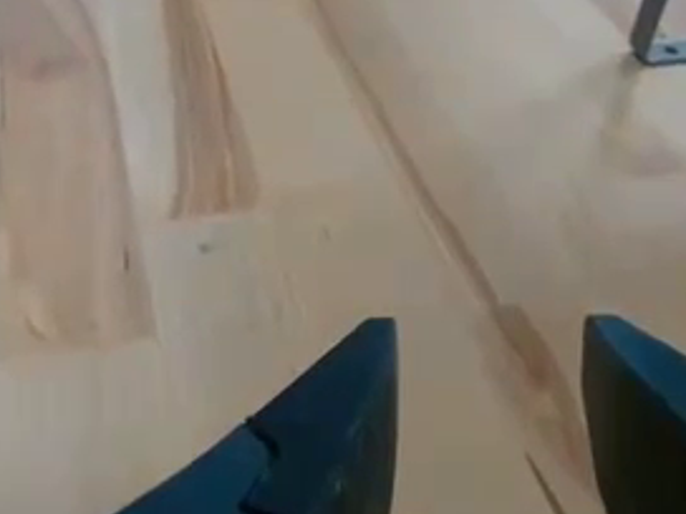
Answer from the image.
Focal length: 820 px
Measured from the camera, the surface at x=187, y=411 is 0.229 meters away.
The surface at x=654, y=124 has a depth from the camera of 0.337 meters.
Looking through the camera, the surface at x=44, y=326 is about 0.247 meters away.
Seen from the camera, the surface at x=245, y=492 lies at a depth of 0.064 meters.
As far as I can tell, the surface at x=187, y=399 is 0.232 meters from the camera.
Between the surface at x=379, y=104 and the surface at x=377, y=401, the one more in the foreground is the surface at x=377, y=401.
